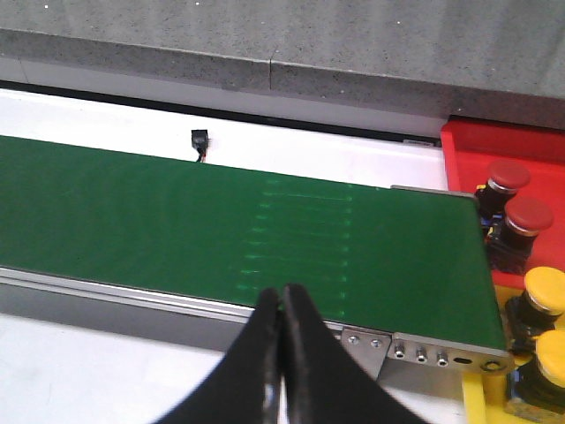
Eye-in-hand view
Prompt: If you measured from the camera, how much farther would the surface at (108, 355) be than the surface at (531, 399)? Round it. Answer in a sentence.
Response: The gap is 5 cm.

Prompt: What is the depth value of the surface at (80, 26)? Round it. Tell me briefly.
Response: Roughly 57 cm.

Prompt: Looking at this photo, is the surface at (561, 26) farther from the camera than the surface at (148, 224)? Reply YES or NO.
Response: YES

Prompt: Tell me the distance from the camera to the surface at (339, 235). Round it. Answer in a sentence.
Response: It's roughly 36 cm from the lens.

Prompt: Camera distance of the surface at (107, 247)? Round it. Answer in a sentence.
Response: The surface at (107, 247) sits about 34 cm away.

